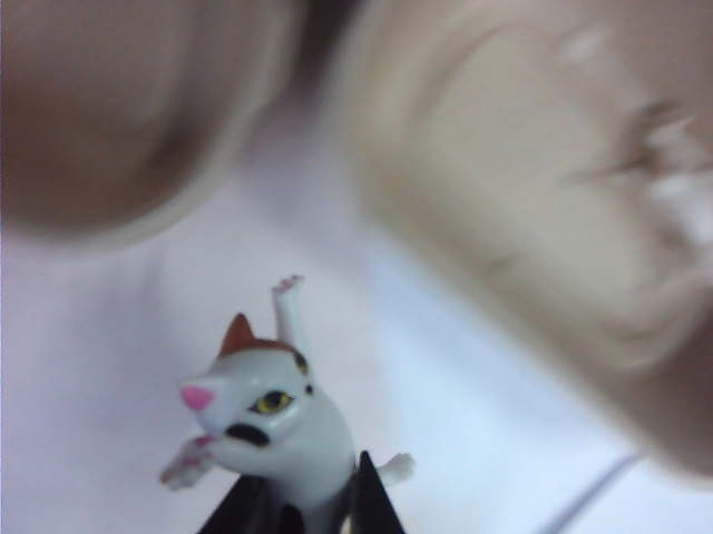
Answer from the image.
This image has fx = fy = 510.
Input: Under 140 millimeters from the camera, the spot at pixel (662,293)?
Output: no
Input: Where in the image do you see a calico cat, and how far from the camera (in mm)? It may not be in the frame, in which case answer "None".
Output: (269,417), 80 millimeters
